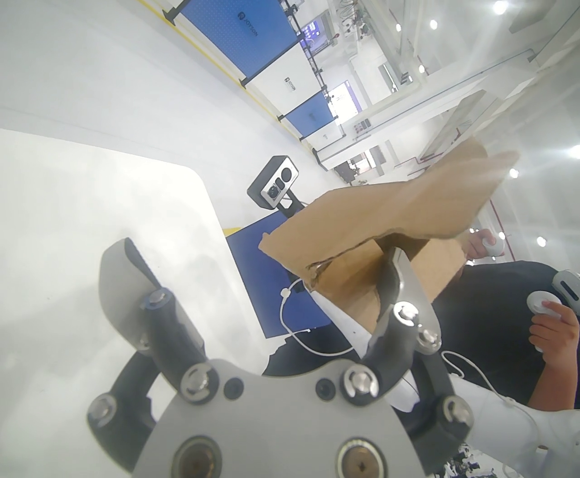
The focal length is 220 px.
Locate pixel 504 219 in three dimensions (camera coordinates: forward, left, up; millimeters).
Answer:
(5067, -5535, 490)

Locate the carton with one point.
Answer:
(389, 213)

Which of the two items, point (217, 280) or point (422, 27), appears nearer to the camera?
point (217, 280)

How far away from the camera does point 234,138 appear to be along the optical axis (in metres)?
2.514

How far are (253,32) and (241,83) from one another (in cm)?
74.9

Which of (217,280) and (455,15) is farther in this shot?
(455,15)

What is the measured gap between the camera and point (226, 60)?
2.937 metres

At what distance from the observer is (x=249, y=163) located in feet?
8.610

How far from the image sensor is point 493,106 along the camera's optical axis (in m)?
4.265

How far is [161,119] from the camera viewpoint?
159.5 centimetres

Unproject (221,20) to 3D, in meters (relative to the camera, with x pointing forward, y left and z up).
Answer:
(2.407, 0.716, 2.596)

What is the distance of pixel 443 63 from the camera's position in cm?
437.1

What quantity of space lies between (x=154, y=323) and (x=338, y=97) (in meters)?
6.963

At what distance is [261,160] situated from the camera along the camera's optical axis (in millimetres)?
2979

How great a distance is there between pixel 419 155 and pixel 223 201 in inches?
266.89

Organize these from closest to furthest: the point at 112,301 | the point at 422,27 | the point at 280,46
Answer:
the point at 112,301, the point at 280,46, the point at 422,27

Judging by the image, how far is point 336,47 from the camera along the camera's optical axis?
16.064ft

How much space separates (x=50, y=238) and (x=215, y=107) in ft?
8.583
